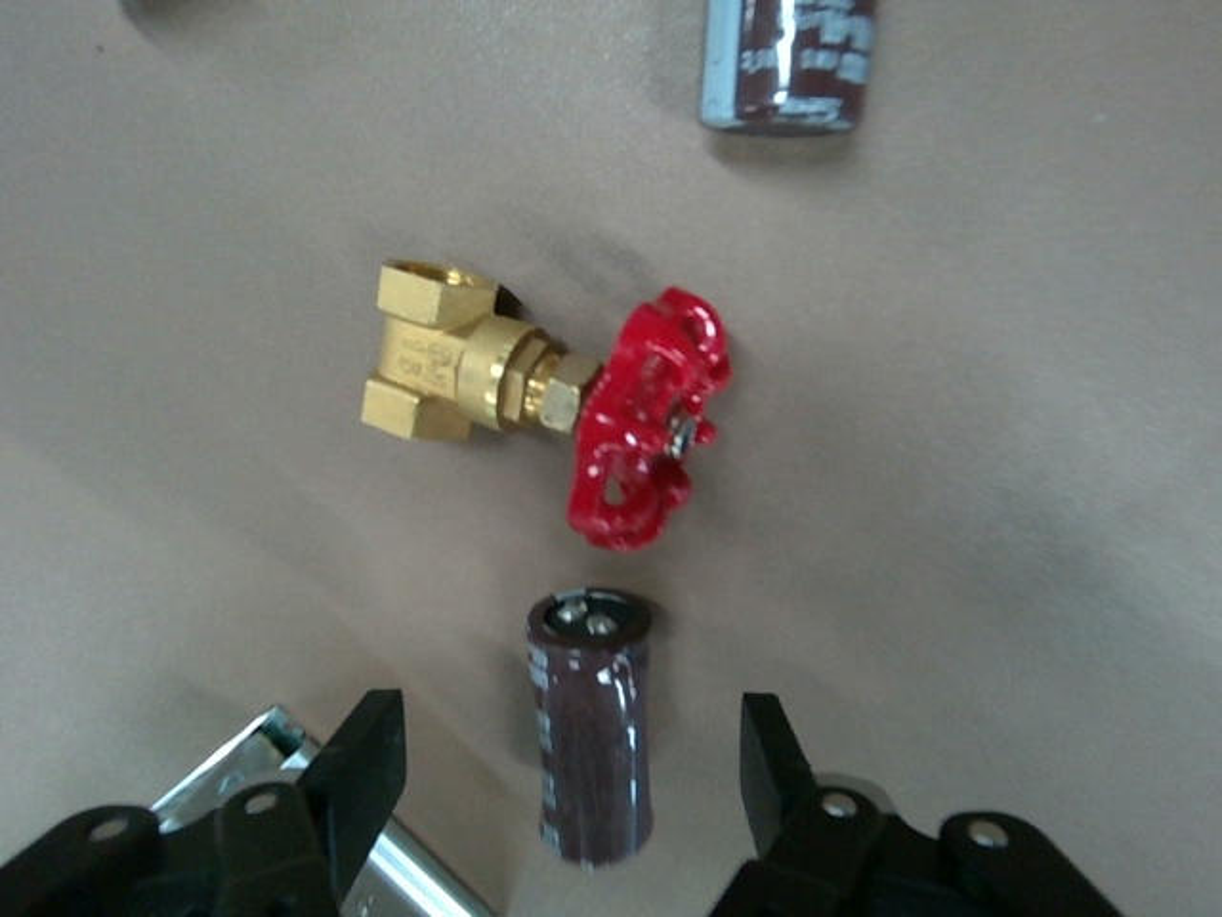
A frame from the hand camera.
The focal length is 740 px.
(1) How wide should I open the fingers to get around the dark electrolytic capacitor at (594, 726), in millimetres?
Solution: Close to 25 millimetres.
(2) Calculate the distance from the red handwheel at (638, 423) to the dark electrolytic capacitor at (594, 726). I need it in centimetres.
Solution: It comes to 7.7 centimetres.
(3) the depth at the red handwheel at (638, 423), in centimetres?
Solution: I'd estimate 12.5 centimetres.
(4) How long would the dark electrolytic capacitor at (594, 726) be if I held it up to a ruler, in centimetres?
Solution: Roughly 6.7 centimetres.
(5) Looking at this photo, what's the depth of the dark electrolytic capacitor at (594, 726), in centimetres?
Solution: Around 16.5 centimetres.
